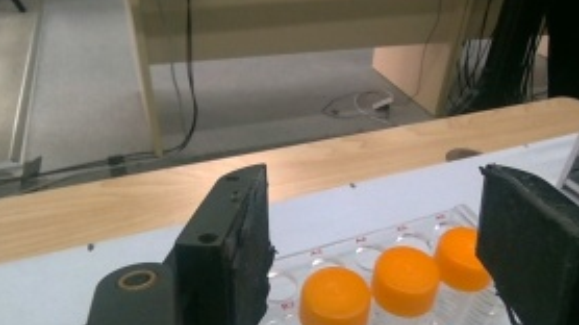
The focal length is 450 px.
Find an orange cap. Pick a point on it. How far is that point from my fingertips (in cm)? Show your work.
Where the fingertips would meet: pixel (368, 202), depth ≈ 11.2 cm
Orange cap: pixel (336, 298), depth ≈ 13.2 cm
Ahead = object depth − fingertip depth = 13.2 − 11.2 = 2.0 cm
Right of the fingertips ≈ -0.8 cm
Down from the fingertips ≈ 2.9 cm
Distance = √(ahead² + right² + down²) = √(2.0² + (-0.8)² + 2.9²) = 3.6 cm
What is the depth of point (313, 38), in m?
1.50
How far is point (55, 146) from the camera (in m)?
1.56
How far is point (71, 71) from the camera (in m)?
2.04
